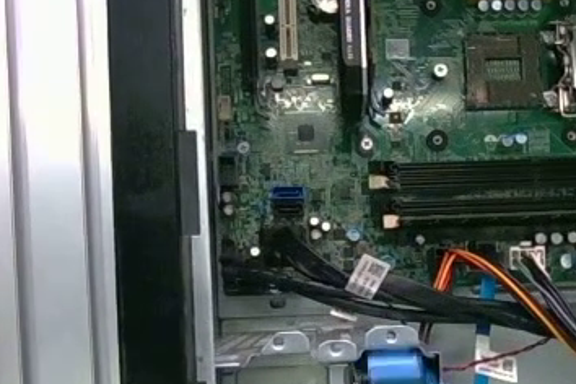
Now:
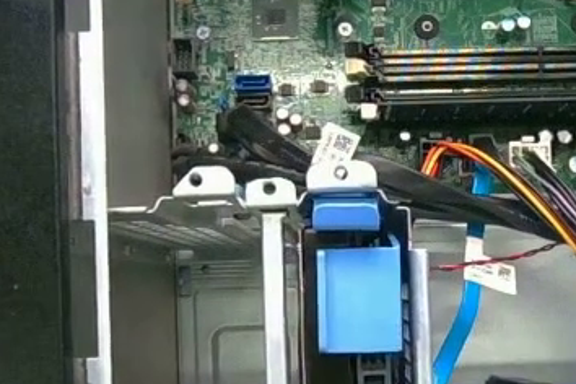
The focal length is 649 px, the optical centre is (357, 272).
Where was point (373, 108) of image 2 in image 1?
[394, 219]
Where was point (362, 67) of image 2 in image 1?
[384, 182]
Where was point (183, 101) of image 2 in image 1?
[227, 211]
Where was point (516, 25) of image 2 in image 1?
[514, 140]
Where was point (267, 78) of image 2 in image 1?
[300, 190]
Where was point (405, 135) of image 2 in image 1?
[421, 239]
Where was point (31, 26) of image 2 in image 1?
[159, 238]
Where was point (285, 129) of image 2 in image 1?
[317, 234]
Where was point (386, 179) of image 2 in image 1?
[411, 296]
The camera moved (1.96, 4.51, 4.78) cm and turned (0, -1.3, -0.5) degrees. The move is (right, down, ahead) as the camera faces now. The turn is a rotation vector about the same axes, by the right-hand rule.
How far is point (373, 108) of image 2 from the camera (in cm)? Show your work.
Same point in image 1: (394, 219)
Lens distortion: small
Corrected for the turn = (394, 219) rotated by (0, 1.3, 0.5) degrees = (409, 219)
Disparity in y = 219 - 108 = 111 px
Pixels from centre = 219 - 272 = -53 px
Depth = (focal length · move down - pixels from centre · move ahead) / disparity = (649 · 4.51 - (-53) · 4.78) / 111 = (2926.99 - (-253.34)) / 111 = 3180.33 / 111 = 28.7 cm
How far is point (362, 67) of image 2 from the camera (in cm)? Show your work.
Same point in image 1: (384, 182)
Lens distortion: small
Corrected for the turn = (384, 182) rotated by (0, 1.3, 0.5) degrees = (400, 182)
Disparity in y = 182 - 67 = 115 px
Pixels from centre = 182 - 272 = -90 px
Depth = (focal length · move down - pixels from centre · move ahead) / disparity = (649 · 4.51 - (-90) · 4.78) / 115 = (2926.99 - (-430.2)) / 115 = 3357.19 / 115 = 29.2 cm
